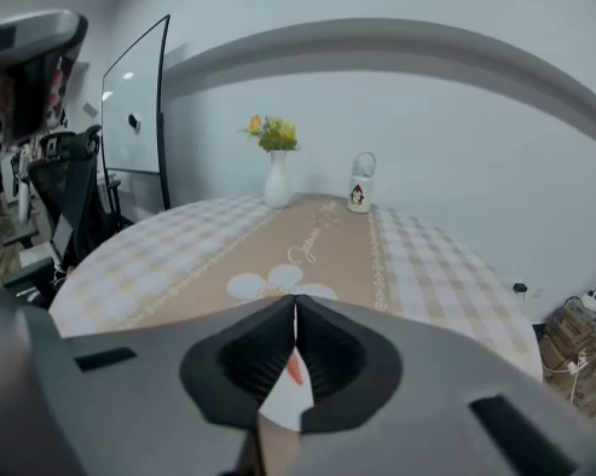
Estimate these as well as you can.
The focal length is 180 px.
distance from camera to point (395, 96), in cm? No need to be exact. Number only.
56
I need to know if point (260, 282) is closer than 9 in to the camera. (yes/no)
No.
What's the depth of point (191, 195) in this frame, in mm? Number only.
1238
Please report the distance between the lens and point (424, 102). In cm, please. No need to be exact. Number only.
53
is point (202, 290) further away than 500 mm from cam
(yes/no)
No.
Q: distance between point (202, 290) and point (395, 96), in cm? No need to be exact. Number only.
91
